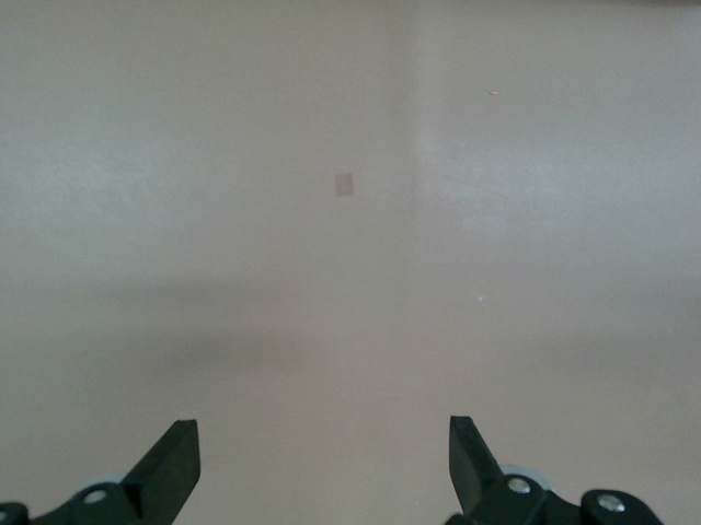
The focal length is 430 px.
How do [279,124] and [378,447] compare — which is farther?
[378,447]

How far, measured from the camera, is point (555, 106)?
566mm

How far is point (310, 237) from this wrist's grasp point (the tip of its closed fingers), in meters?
0.43

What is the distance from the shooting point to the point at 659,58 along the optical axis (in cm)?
56.2

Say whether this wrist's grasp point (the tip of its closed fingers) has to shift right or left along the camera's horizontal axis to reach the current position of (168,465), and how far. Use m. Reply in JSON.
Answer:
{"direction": "left", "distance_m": 0.045}

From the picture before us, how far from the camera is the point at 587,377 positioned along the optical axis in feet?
1.99

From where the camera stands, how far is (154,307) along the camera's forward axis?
1.924 ft

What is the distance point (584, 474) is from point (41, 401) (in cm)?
79.3

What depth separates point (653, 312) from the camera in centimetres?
59.7

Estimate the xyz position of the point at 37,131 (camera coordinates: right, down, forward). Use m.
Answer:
(-0.419, -0.180, 0.558)

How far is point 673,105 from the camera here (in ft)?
1.86

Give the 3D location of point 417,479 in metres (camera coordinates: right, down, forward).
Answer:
(0.094, 0.312, 0.620)

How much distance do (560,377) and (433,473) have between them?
0.23m

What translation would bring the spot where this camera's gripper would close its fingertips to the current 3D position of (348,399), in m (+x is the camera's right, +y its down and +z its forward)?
(0.003, 0.127, 0.441)

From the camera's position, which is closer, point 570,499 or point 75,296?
point 75,296

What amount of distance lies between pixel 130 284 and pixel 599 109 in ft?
2.24

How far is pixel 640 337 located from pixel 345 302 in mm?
424

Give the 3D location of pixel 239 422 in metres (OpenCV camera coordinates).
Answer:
(-0.164, 0.223, 0.606)

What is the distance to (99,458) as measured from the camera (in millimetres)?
607

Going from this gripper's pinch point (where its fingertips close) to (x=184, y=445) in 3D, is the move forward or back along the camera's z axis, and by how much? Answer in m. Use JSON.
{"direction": "back", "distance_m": 0.025}

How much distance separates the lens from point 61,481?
1.998ft

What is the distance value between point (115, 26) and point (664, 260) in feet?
2.64

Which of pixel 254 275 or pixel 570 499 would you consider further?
pixel 570 499

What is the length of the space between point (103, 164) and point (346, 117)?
0.33 metres

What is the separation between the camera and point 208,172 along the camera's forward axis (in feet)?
1.86
